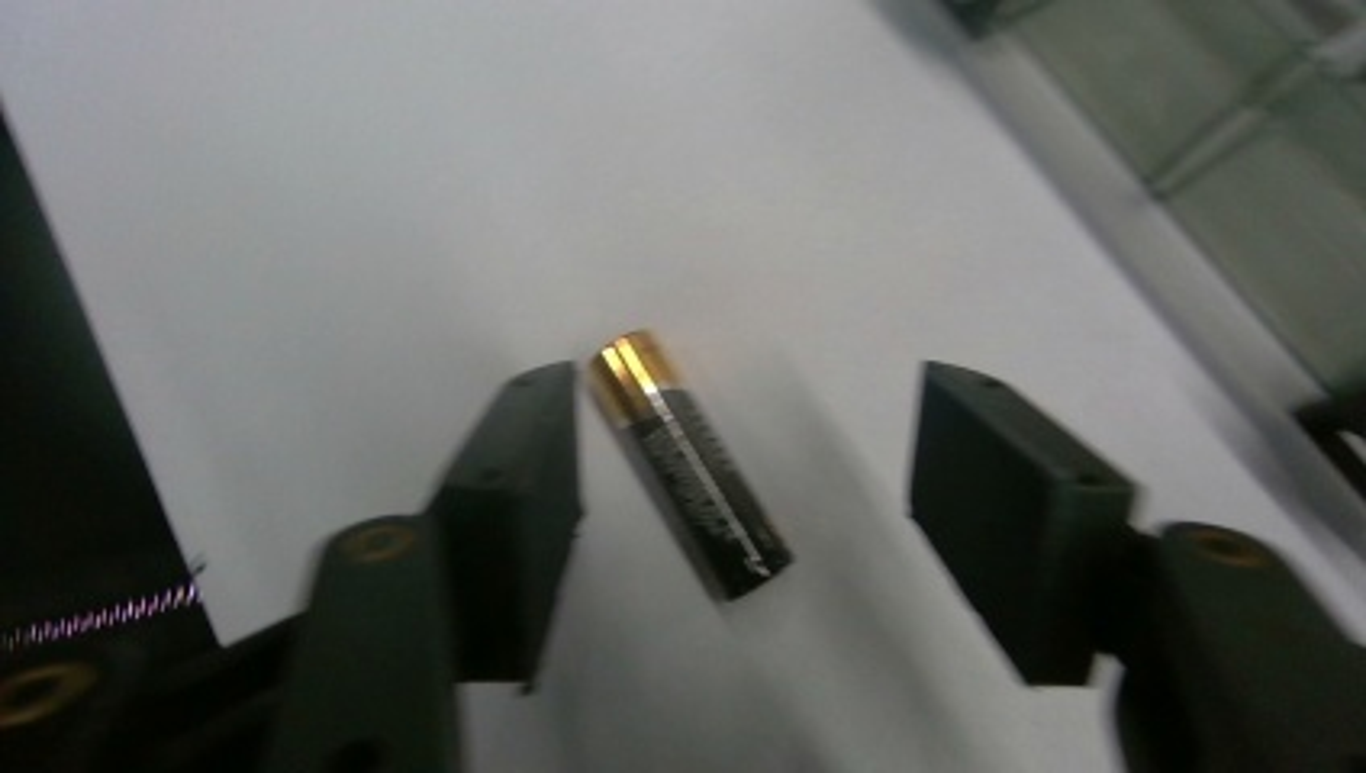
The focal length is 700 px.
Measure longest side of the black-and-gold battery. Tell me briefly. About 5.0 centimetres, I think.
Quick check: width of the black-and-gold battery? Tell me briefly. Somewhere near 1.5 centimetres.
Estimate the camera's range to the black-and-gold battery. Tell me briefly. Around 11.9 centimetres.
